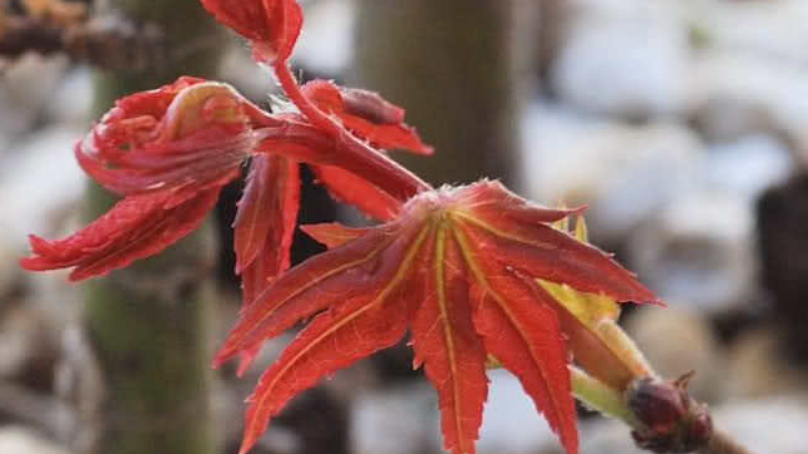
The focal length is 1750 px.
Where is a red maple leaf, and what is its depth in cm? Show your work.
Pixel: (438, 301)
Edges: (227, 339), (653, 294)
Size in pixels = sqrt((653 - 227)^2 + (339 - 294)^2) = 428 px
True size ≈ 3.5 cm
Distance from the camera = focal length * true size / size in pixels = 1750 * 3.5 / 428 = 14.3 cm
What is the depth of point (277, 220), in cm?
15.4
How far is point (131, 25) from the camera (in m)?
0.21
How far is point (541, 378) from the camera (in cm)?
14.5
